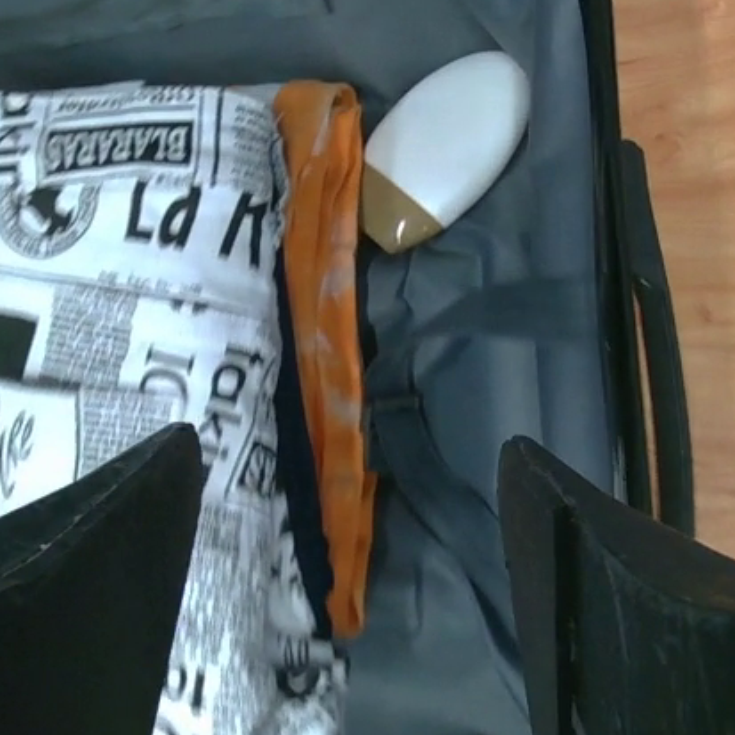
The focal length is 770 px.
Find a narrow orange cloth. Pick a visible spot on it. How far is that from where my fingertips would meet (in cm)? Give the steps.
Where the fingertips would meet: pixel (346, 446), depth ≈ 14.9 cm
Narrow orange cloth: pixel (330, 360), depth ≈ 31.4 cm
Ahead = object depth − fingertip depth = 31.4 − 14.9 = 16.5 cm
Right of the fingertips ≈ -1.3 cm
Down from the fingertips ≈ -1.5 cm
Distance = √(ahead² + right² + down²) = √(16.5² + (-1.3)² + (-1.5)²) = 16.6 cm
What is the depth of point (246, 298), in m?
0.275
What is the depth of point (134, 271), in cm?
27.8
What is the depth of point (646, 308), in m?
0.225
